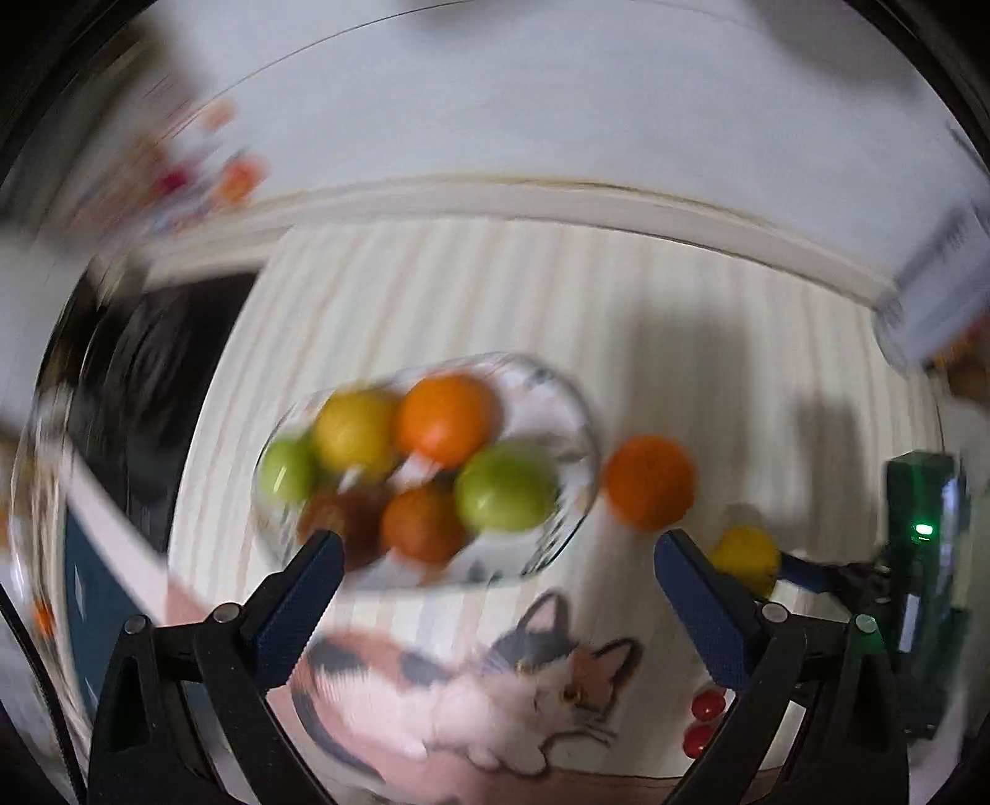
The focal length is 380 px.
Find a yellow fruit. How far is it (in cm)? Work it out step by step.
Position in the image: (352, 428)
Edges: (354, 467), (355, 390)
Apparent size = √((355 − 354)² + (467 − 390)²) = 77 px
Physical size ≈ 5.3 cm
Depth = focal length × physical size ÷ apparent size = 380 × 5.3 ÷ 77 = 26.2 cm
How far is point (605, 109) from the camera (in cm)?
21.5
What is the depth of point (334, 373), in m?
0.330
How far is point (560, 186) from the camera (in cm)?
30.3
